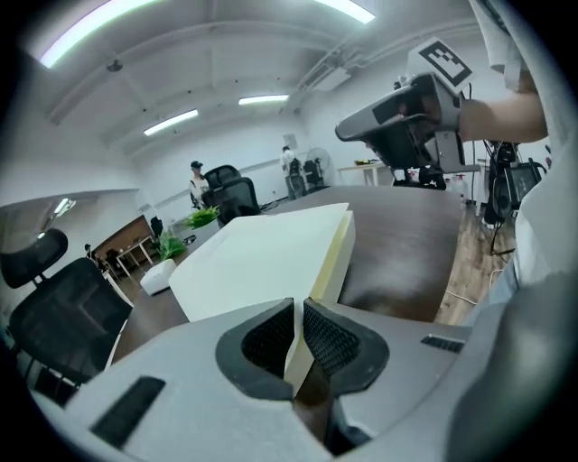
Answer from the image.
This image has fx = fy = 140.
[request] Who's farther from the camera here, the surface at 377,277 or the surface at 275,162?
[reply] the surface at 275,162
[request] Compute the depth of the surface at 280,166 in camera coordinates.
[reply] 4.44 meters
[request] Which of the surface at 250,145 and the surface at 304,157 is at the front, depth-wise?
[reply] the surface at 250,145
[request] Which is nearer to us in this shot, the surface at 181,207 or the surface at 209,201?
[reply] the surface at 209,201
[request] I'm wondering how far the surface at 280,166 is from the surface at 250,145.
[reply] 1.20 meters
